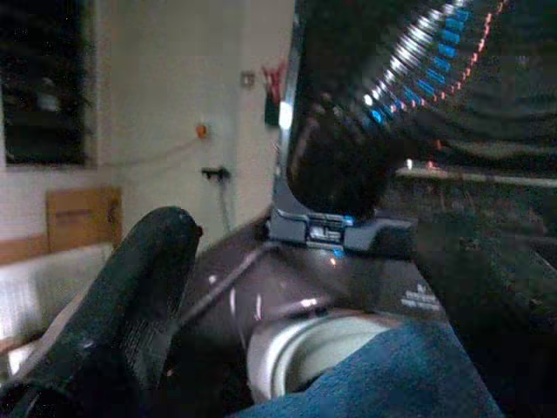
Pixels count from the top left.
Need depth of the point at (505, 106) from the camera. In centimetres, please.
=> 43 centimetres
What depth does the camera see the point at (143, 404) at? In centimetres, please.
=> 6 centimetres
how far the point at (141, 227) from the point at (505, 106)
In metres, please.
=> 0.49 metres
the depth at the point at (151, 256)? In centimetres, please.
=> 7 centimetres
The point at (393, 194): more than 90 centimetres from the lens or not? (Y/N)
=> N
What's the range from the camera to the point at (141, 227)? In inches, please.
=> 3 inches
